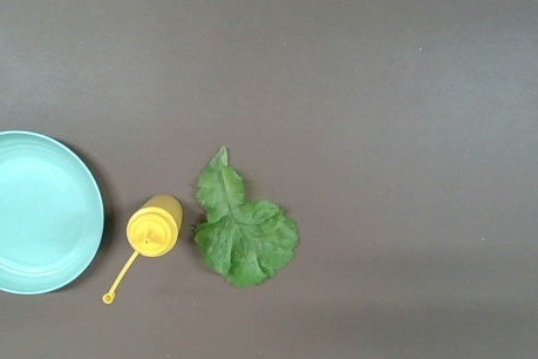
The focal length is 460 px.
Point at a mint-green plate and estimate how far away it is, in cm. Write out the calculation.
Location: (21, 205)
Edge pixels: (22, 131), (22, 293)
Size in the image = 293 − 131 = 162 px
Real size ≈ 19.7 cm
Distance from the camera = focal length × real size / size in the image = 460 × 19.7 / 162 = 55.9 cm
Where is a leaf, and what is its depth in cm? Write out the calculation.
Location: (247, 238)
Edge pixels: (198, 187), (277, 270)
Size in the image = √((277 − 198)² + (270 − 187)²) = 115 px
Real size ≈ 14.2 cm
Distance from the camera = focal length × real size / size in the image = 460 × 14.2 / 115 = 56.8 cm
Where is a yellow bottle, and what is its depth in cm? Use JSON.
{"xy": [154, 227], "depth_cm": 41.2}
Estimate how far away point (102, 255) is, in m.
0.573
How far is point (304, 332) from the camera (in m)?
0.584
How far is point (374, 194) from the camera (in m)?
0.552
